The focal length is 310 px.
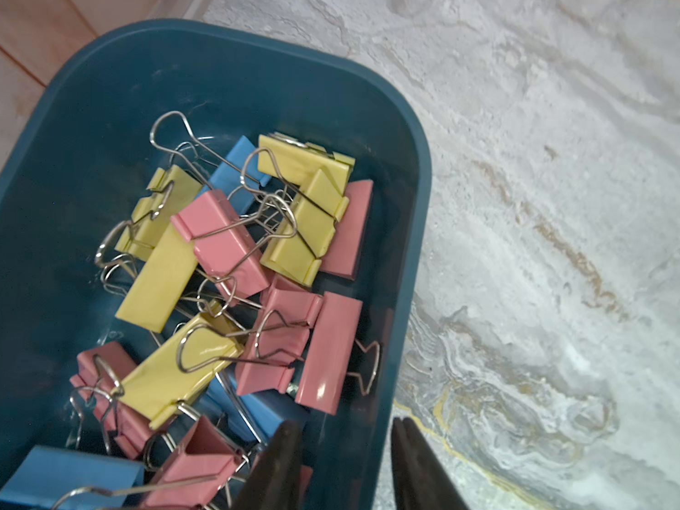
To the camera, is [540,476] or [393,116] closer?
[393,116]

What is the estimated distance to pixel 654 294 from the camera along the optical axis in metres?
0.177

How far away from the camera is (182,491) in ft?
0.431

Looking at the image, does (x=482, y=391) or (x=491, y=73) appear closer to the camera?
(x=482, y=391)

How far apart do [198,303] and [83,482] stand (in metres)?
0.081

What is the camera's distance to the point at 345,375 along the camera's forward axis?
0.155 meters

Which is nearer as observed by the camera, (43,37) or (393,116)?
(393,116)

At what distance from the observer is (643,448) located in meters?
0.161

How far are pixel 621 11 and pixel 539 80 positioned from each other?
0.087m

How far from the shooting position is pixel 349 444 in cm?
13.1

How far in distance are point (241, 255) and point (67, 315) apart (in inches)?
3.90

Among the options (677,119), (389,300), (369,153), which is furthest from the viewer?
(677,119)

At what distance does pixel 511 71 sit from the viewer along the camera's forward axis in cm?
20.6

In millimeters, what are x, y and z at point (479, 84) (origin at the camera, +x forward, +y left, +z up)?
(204, -94, 107)

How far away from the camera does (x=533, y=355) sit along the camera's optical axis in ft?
0.556

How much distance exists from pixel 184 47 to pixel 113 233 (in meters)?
0.101

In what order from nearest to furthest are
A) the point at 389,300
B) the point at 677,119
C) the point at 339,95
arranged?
the point at 389,300 → the point at 339,95 → the point at 677,119

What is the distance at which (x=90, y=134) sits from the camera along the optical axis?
0.151m

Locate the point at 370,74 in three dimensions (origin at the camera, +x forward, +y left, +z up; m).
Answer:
(0.131, -0.013, 0.072)

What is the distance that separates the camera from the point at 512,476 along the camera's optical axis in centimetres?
15.8

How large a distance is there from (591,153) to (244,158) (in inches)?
8.53

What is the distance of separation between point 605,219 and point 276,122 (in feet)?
0.670

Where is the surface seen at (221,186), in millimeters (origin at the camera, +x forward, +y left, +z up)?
(169, 64, 35)
